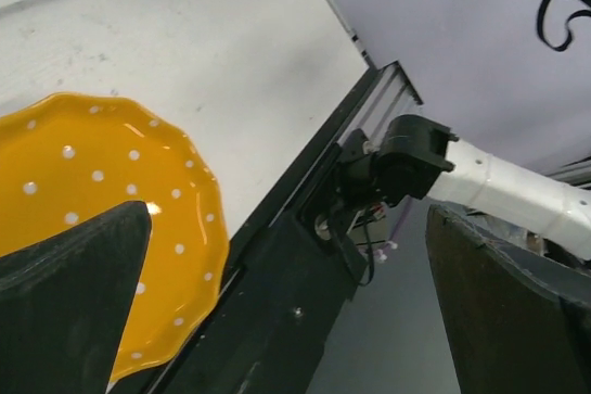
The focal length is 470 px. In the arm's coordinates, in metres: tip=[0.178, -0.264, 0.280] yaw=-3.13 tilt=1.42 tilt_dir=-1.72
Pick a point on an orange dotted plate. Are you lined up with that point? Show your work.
Orange dotted plate: at (82, 154)
Going straight down, the gripper lands at: (14, 302)
Error right in the image ≈ 0.005 m
Error up in the image ≈ 0.097 m
Image right, in the arm's axes = (cos(yaw), sin(yaw)) = (cos(-3.13), sin(-3.13)) = (-1.000, -0.012)
Image up, in the arm's axes = (-sin(yaw), cos(yaw)) = (0.012, -1.000)
Move = error right × image right + error up × image up = 0.005 × (-1.000, -0.012) + 0.097 × (0.012, -1.000) = (-0.004, -0.097) m
New position = tip + move = (0.178, -0.264) + (-0.004, -0.097) = (0.174, -0.361) m
Length of the move = √((-0.004)² + (-0.097)²) = 0.097 m
Lined up (within 0.02 m)? 0.097 ≥ 0.02, so no
